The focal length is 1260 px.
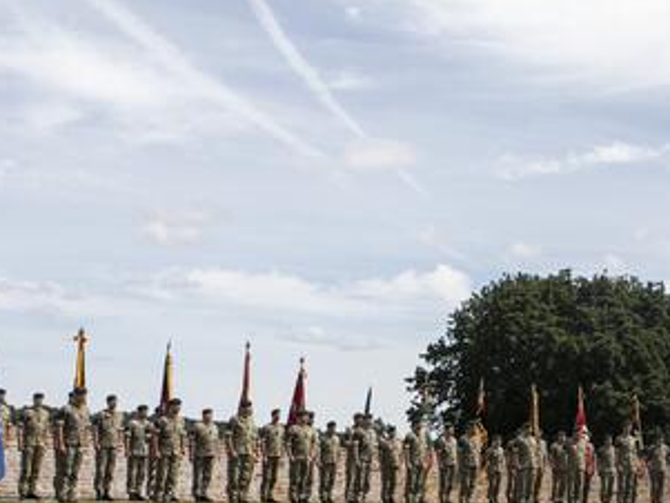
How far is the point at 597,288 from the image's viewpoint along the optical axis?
64231 mm

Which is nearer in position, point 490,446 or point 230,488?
point 230,488

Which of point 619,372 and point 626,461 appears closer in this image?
point 626,461

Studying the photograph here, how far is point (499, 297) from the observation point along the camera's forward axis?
64.1 m

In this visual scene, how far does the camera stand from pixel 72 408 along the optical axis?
2610 cm

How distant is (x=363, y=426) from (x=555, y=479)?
7548 millimetres

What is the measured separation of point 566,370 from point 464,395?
697 centimetres

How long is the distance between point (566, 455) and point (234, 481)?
432 inches

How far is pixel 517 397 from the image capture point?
201ft

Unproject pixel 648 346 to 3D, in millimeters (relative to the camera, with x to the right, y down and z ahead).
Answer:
(15476, 4678, 61317)

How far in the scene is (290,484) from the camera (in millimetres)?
29214

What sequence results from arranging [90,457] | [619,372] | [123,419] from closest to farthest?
[123,419] < [90,457] < [619,372]

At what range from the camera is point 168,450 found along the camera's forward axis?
27973 mm

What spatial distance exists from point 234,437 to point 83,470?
684cm

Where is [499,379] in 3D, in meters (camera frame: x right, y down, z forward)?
(8.18, 6.34, 62.14)

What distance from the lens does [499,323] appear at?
6257cm

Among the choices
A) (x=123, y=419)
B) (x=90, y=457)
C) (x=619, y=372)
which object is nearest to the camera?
(x=123, y=419)

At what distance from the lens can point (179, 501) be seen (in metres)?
28.4

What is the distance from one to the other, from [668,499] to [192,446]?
1821 centimetres

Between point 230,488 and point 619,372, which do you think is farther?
point 619,372

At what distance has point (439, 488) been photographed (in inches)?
1417

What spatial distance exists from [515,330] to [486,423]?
16.4ft

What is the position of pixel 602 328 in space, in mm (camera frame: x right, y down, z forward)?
(13176, 3798, 61424)
